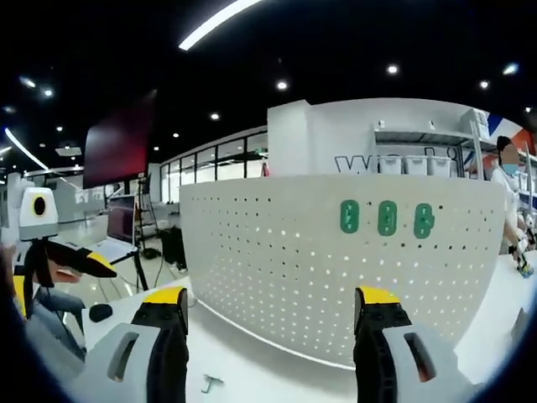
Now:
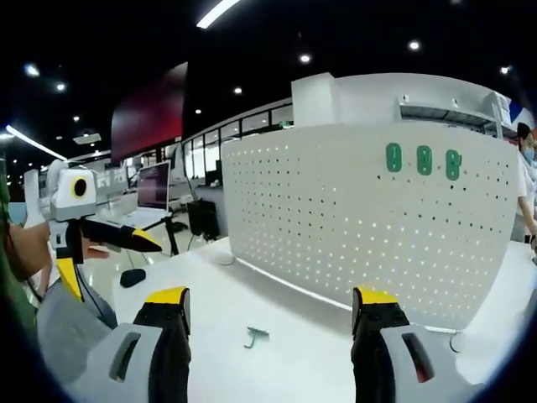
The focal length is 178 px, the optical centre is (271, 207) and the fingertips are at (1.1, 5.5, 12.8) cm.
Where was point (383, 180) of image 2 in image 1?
[336, 241]
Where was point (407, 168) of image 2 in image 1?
[365, 228]
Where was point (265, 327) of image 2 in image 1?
[220, 375]
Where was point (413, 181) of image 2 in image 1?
[372, 243]
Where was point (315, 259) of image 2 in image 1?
[278, 307]
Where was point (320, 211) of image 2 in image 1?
[283, 259]
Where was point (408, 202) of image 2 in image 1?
[365, 267]
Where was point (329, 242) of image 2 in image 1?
[293, 291]
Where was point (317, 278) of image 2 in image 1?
[282, 325]
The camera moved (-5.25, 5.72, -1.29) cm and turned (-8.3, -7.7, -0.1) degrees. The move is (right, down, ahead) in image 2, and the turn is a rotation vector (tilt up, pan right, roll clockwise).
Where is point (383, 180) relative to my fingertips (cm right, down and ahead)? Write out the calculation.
In image 1: (336, 241)
Lens distortion: too large to triangulate
Depth by eye ~ 23.5 cm
Right of the camera ~ 17.4 cm
Down from the camera ~ -4.3 cm
Offset = (right, down, depth) - fingertips = (17.4, -4.3, 23.5) - (1.1, 5.5, 12.8) = (16.3, -9.8, 10.7) cm
Would closing now pinch that exact spot? no
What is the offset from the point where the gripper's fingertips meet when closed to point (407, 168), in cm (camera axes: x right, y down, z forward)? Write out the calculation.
In image 1: (365, 228)
Lens distortion: too large to triangulate
Depth by eye ~ 20.3 cm
Right of the camera ~ 20.3 cm
Down from the camera ~ -5.9 cm
Offset = (right, down, depth) - fingertips = (20.3, -5.9, 20.3) - (1.1, 5.5, 12.8) = (19.2, -11.4, 7.5) cm
Would closing now pinch that exact spot? no
